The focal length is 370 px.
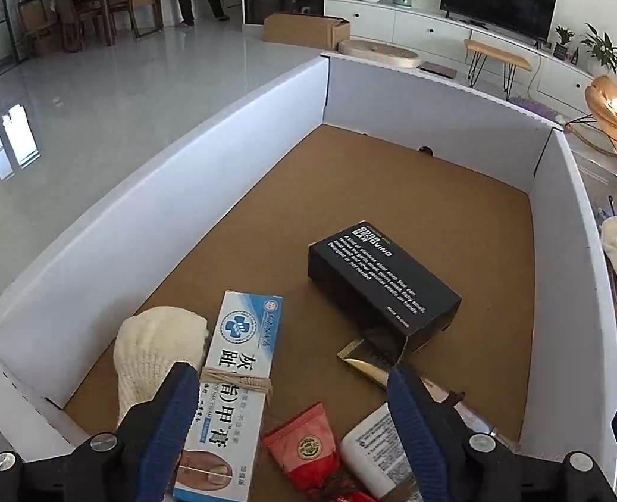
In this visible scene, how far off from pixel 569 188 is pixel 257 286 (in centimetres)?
27.7

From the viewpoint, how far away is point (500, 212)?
0.363 m

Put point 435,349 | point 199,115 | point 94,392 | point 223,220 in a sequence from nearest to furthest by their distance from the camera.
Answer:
point 94,392 < point 435,349 < point 223,220 < point 199,115

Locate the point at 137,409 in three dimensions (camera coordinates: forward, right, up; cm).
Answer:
(8.2, -4.5, -4.1)

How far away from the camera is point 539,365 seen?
0.717ft

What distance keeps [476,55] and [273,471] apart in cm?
284.9

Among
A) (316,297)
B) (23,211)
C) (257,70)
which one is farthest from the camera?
(257,70)

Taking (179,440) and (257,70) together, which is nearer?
(179,440)

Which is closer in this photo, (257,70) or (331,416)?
(331,416)

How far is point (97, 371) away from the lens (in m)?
0.217

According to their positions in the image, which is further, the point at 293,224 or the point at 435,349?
the point at 293,224

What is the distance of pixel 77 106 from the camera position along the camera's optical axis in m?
1.941

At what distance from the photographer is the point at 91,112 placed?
1.842 metres

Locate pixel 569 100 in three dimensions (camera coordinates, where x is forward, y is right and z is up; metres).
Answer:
(2.102, 1.999, 1.180)

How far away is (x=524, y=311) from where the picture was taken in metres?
0.274

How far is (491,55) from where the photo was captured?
2.003 meters

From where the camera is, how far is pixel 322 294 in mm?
276

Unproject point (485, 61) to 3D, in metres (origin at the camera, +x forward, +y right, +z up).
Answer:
(2.214, 1.307, 1.404)

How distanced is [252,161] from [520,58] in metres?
2.660

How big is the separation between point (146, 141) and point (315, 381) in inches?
65.03

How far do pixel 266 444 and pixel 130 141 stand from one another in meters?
1.745

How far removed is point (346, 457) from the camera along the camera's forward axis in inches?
6.85

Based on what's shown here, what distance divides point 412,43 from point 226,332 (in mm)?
2946
